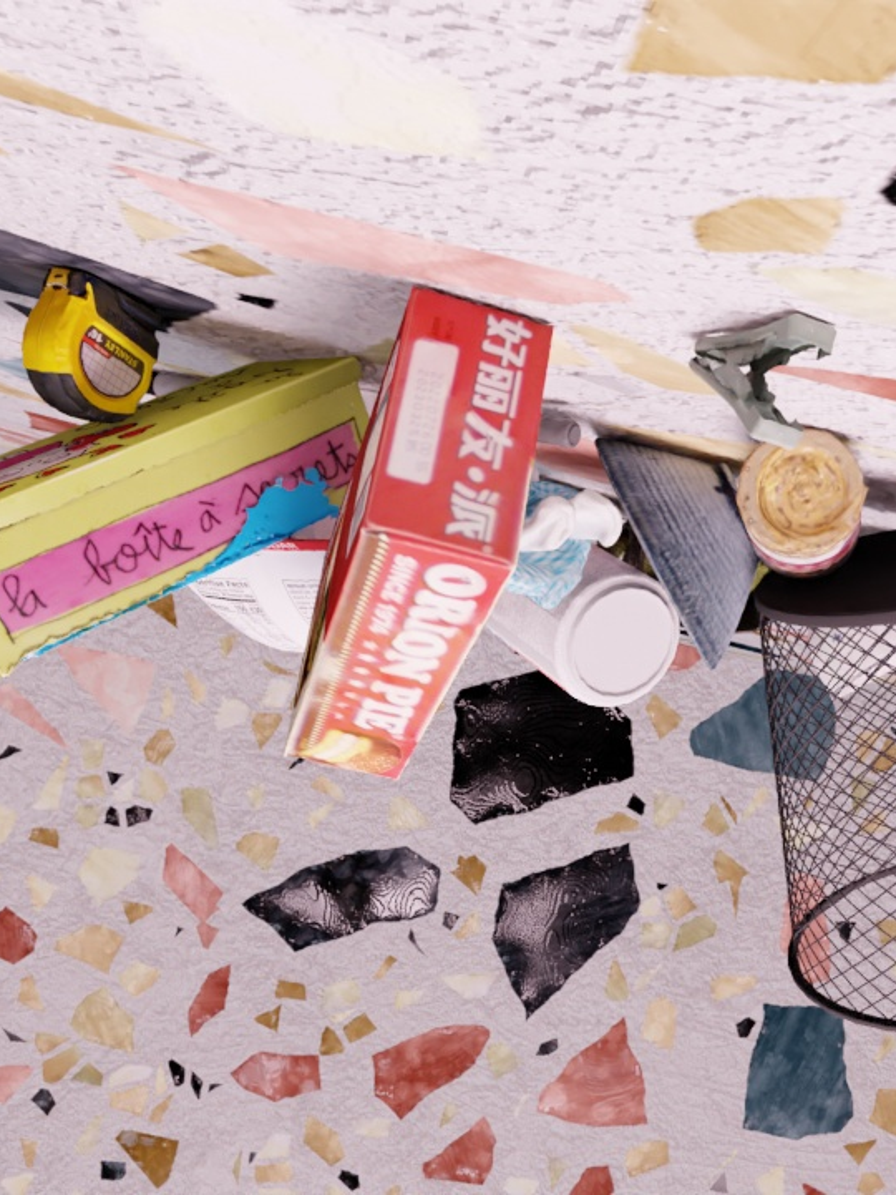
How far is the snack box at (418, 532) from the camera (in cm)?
65.6
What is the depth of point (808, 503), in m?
0.68
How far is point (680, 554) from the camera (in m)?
0.77
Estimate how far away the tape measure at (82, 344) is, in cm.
72.4
